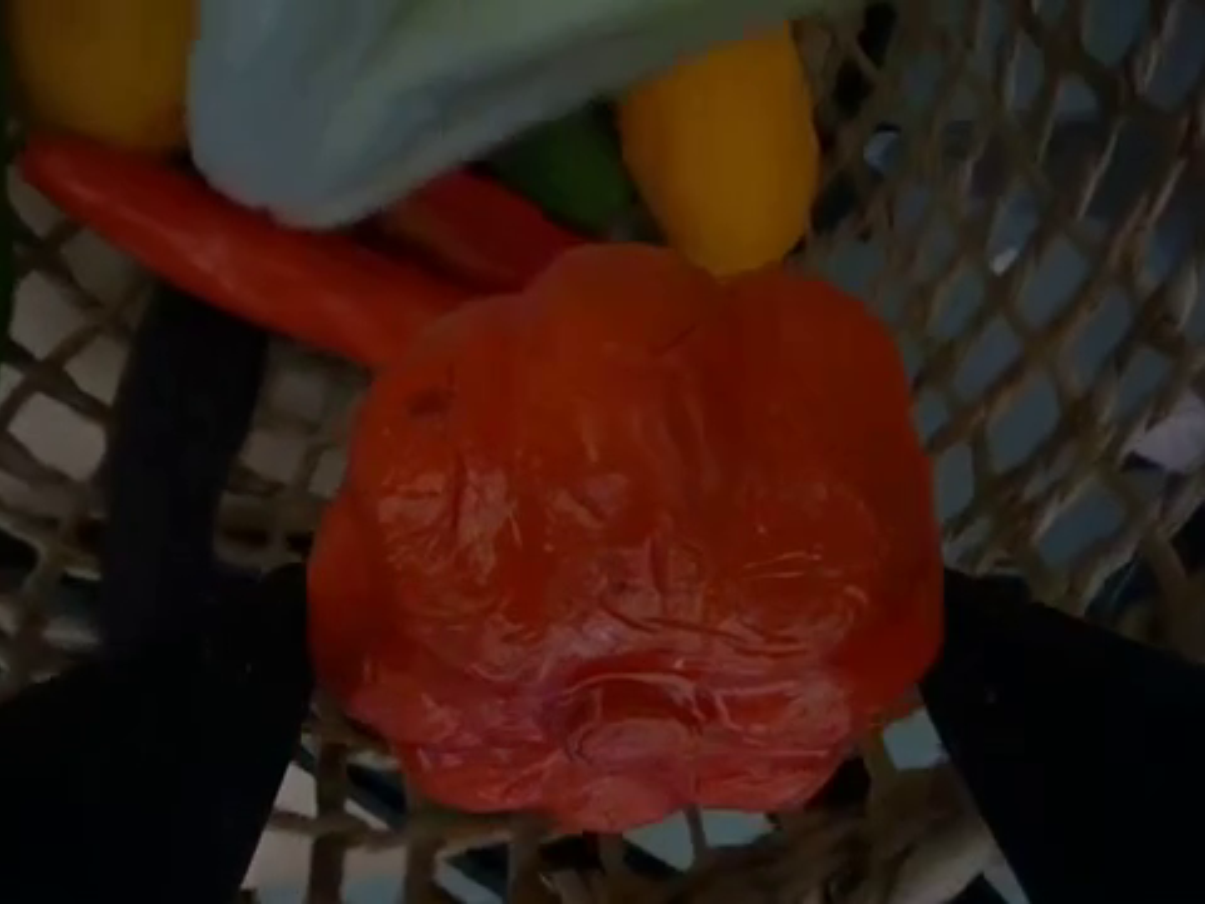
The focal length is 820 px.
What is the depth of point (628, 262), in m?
0.097
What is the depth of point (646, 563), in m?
0.088
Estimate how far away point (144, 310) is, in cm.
21.6
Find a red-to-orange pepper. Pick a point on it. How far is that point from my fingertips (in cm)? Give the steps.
Where the fingertips would meet: pixel (622, 601), depth ≈ 11.0 cm
Red-to-orange pepper: pixel (628, 573), depth ≈ 8.8 cm
Forward = object depth - fingertip depth = 8.8 - 11.0 = -2.2 cm
Right of the fingertips ≈ -0.1 cm
Down from the fingertips ≈ -0.7 cm
Straight-line distance = √(forward² + right² + down²) = √((-2.2)² + (-0.1)² + (-0.7)²) = 2.3 cm
